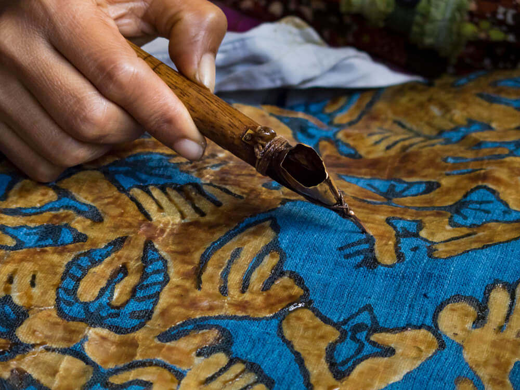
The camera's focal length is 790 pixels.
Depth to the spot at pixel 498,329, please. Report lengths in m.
approximately 0.256 metres
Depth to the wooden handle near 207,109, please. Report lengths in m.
approximately 0.289 metres
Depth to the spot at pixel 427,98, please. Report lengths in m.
approximately 0.421 metres
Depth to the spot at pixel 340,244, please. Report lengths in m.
approximately 0.286 metres
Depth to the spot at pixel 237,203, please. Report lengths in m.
approximately 0.307 metres
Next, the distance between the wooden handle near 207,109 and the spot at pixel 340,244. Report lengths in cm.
approximately 6.9 centimetres
